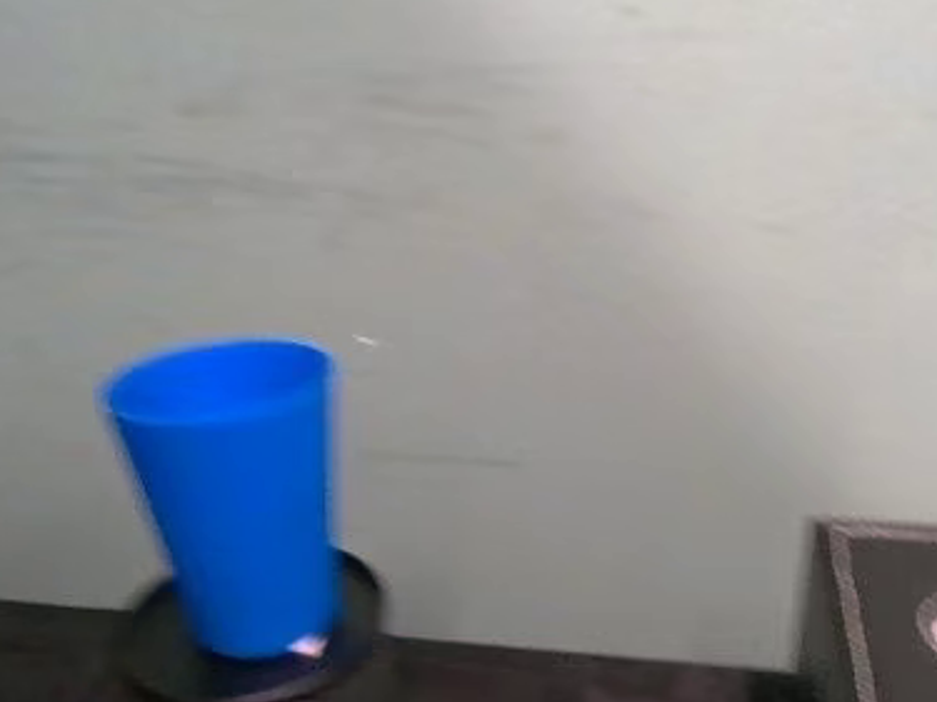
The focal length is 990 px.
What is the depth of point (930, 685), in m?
0.276
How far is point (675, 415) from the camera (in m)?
0.659
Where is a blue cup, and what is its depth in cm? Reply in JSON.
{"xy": [218, 420], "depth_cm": 24.6}
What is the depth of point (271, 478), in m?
0.260
